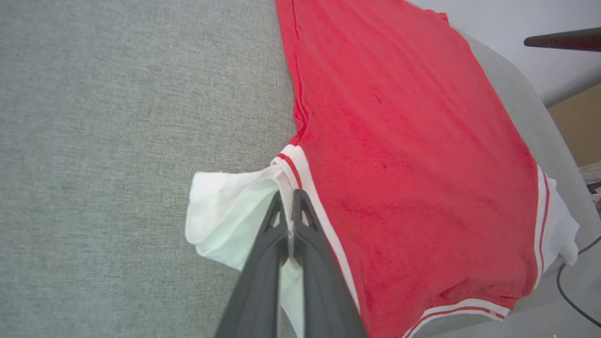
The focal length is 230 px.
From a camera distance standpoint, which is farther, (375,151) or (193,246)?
(375,151)

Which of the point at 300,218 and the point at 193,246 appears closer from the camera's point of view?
the point at 300,218

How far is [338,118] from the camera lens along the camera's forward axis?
0.606ft

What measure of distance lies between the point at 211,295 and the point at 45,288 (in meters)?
0.081

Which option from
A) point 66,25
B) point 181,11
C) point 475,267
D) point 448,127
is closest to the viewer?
point 66,25

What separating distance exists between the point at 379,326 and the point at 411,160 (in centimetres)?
13.1

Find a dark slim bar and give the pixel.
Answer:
[563, 39]

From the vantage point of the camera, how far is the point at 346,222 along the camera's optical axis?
0.163 metres

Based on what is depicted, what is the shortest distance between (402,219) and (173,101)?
0.186 m

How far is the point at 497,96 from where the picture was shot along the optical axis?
314 mm

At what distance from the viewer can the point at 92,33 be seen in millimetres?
138

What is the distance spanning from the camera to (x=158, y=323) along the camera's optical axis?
0.123 m

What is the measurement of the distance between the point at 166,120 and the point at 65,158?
54 millimetres

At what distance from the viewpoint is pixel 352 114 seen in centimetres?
19.0

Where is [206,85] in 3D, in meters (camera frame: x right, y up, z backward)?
(-0.062, 0.052, -0.155)

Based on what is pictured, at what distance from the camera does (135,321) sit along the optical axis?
0.392 ft

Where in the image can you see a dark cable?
(566,298)

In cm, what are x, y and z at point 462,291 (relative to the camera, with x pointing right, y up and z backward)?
(14.3, -11.3, -19.5)

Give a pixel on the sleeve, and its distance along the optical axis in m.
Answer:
[225,211], 0.117 m

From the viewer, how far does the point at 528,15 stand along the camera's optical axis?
0.564 meters
